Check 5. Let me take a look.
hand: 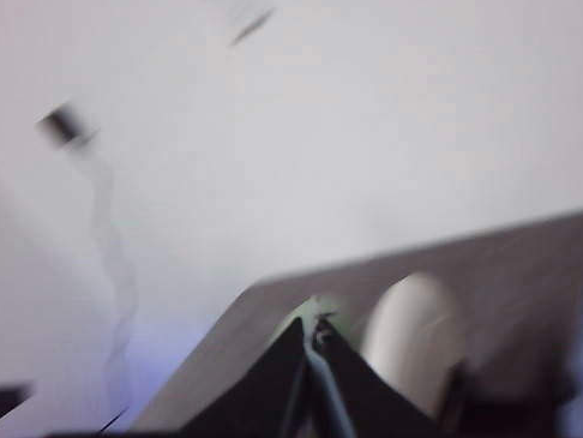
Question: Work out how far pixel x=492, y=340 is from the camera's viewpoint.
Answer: about 648 mm

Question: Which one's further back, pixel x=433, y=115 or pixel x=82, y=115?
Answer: pixel x=82, y=115

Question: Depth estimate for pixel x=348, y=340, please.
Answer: about 820 mm

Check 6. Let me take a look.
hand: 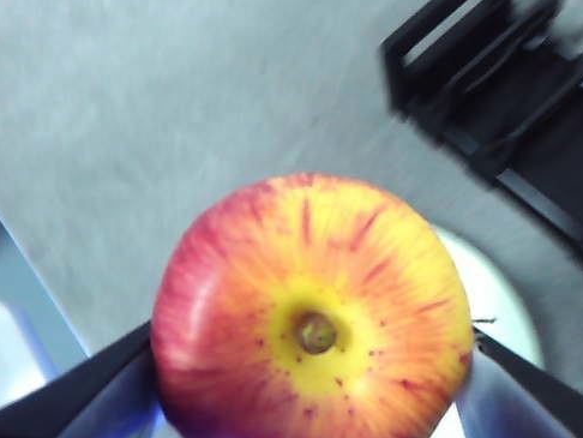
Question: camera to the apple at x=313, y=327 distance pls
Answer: about 101 mm

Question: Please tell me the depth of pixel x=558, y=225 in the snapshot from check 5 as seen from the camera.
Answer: about 770 mm

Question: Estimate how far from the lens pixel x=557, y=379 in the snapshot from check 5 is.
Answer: about 541 mm

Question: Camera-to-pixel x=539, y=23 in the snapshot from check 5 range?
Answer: about 650 mm

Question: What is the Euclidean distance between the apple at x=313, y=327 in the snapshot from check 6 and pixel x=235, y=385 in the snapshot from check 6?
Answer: about 18 mm

